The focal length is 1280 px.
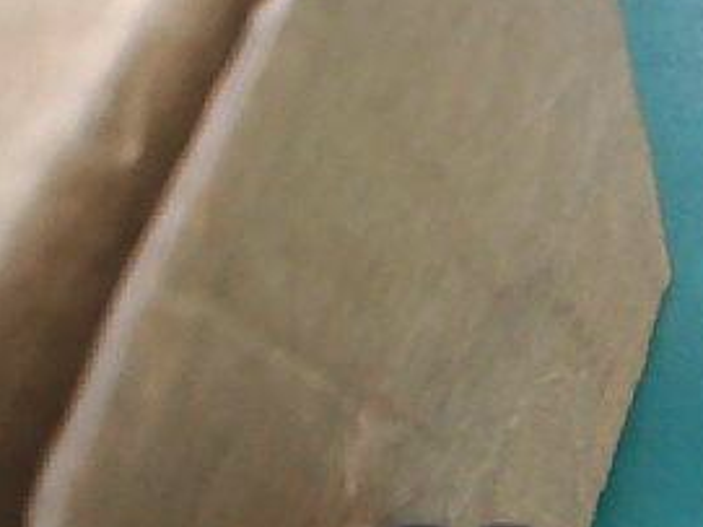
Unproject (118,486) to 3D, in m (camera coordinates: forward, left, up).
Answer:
(0.072, 0.013, -0.012)

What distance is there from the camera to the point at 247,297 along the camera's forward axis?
0.260 ft

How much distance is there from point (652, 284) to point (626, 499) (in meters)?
0.048

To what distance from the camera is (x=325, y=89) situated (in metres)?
0.080

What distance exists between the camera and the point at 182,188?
7.1 centimetres

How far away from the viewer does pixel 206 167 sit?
7.1 cm

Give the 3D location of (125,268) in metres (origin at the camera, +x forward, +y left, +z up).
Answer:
(0.071, 0.012, 0.000)

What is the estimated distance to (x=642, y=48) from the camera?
243 mm

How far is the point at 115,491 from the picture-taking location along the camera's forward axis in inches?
2.84

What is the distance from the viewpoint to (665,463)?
9.35 inches

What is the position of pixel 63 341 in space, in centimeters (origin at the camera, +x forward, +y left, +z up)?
(6.9, 1.5, -0.4)

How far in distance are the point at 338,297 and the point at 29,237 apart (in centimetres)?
3.0

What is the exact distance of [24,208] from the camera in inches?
2.58

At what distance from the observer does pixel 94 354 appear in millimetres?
70
